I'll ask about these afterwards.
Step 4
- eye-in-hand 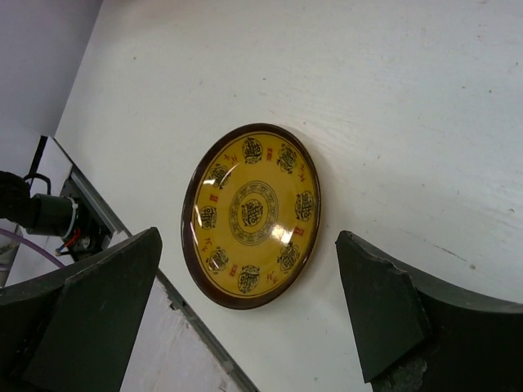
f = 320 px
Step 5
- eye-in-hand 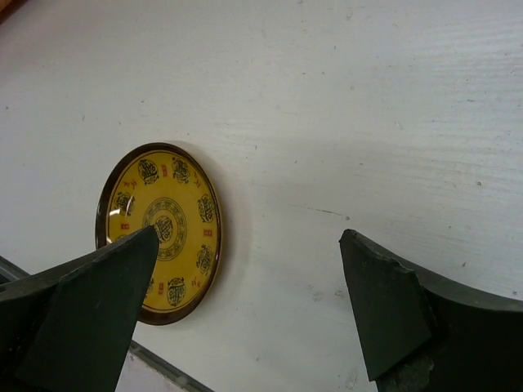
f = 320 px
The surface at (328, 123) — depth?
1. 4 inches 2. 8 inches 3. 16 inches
2.
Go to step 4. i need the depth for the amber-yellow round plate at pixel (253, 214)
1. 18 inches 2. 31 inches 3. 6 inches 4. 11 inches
4.
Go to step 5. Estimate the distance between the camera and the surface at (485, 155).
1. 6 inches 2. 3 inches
1.
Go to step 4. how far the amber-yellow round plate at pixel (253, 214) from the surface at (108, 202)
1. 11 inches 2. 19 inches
1.
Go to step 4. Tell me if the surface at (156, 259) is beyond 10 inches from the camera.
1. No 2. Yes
1.
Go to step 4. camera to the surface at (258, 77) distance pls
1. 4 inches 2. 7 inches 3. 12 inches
3.
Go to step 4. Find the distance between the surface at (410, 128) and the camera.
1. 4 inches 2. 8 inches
2.
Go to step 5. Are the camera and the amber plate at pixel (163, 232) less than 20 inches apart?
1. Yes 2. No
1.
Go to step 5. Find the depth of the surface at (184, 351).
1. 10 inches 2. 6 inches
1.
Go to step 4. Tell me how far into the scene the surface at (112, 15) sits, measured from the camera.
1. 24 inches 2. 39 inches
1.
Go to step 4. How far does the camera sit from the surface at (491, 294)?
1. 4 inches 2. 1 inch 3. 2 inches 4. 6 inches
4.
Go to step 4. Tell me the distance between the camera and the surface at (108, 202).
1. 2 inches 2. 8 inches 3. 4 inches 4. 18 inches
4.
